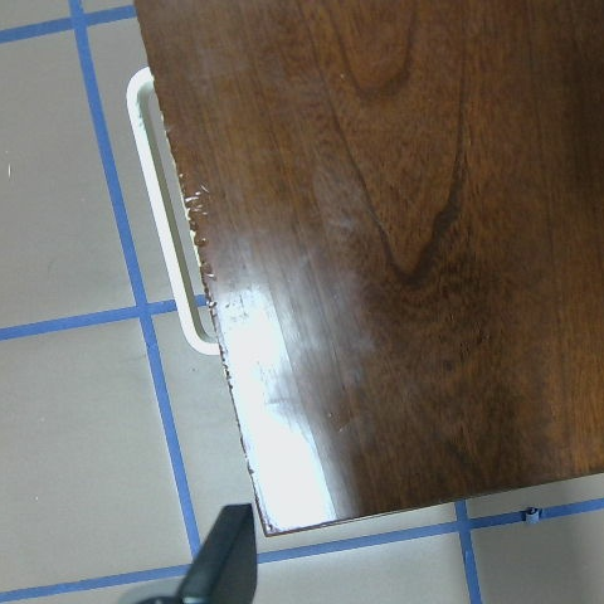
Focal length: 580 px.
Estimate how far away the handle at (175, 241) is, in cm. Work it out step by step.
Actual size: about 16.3 cm
Edge pixels: (135, 74), (203, 354)
Apparent size = sqrt((203 - 135)^2 + (354 - 74)^2) = 288 px
Depth = focal length * actual size / apparent size = 580 * 16.3 / 288 = 32.8 cm
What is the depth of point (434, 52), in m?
0.272
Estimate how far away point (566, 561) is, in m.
0.525
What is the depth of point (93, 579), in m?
0.530
